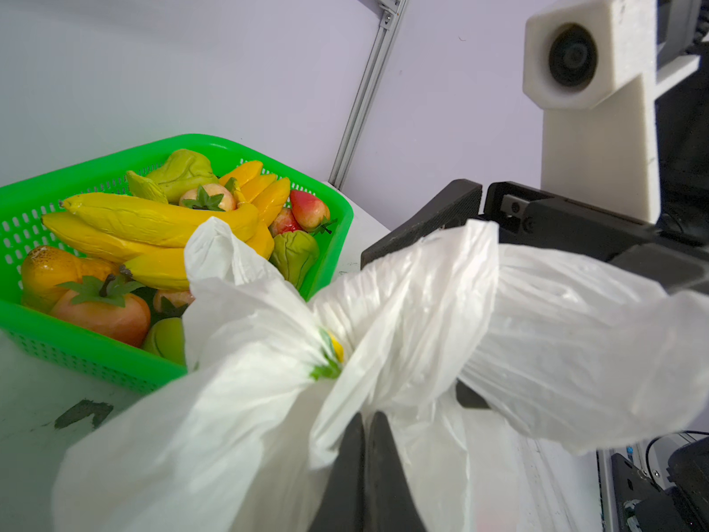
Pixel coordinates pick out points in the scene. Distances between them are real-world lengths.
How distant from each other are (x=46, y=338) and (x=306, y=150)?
59.6 centimetres

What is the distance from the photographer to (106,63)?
1.204 ft

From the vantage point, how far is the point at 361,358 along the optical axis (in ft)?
0.288

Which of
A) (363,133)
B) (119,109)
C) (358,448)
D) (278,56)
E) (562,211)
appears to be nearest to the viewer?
(358,448)

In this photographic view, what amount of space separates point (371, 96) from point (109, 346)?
70.6cm

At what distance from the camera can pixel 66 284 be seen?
0.754 feet

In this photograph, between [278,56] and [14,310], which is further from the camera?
[278,56]

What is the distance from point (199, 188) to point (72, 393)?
20.4 centimetres

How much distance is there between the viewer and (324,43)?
0.571 metres

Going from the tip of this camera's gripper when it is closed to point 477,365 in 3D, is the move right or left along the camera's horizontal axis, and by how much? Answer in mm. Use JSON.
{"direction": "right", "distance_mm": 34}

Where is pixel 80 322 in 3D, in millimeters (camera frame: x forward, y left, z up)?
(219, 190, -36)

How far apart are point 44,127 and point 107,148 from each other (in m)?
0.062

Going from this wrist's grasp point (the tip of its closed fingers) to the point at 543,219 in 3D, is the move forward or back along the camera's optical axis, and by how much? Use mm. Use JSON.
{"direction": "forward", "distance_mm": 39}

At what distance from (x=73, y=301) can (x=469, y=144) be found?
65.7 centimetres

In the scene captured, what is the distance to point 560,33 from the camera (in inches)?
4.04

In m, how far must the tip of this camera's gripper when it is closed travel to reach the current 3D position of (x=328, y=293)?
0.044

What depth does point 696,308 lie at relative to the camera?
63 millimetres

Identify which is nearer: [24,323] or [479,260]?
[479,260]

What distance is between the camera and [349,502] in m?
0.061

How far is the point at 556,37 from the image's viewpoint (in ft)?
0.342

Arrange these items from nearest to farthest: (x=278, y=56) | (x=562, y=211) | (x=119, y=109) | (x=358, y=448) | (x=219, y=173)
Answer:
(x=358, y=448)
(x=562, y=211)
(x=119, y=109)
(x=219, y=173)
(x=278, y=56)

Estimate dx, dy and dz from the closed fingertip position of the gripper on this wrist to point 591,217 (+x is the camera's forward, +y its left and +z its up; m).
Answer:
(0.022, -0.093, 0.068)

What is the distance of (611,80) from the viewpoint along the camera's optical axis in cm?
9.5

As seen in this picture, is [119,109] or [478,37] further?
[478,37]

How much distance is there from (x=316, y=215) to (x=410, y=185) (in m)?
0.355

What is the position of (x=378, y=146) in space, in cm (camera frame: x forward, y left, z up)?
(74.9, -6.2, 28.3)

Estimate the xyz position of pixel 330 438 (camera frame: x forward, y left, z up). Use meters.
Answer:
(0.079, 0.006, -0.042)
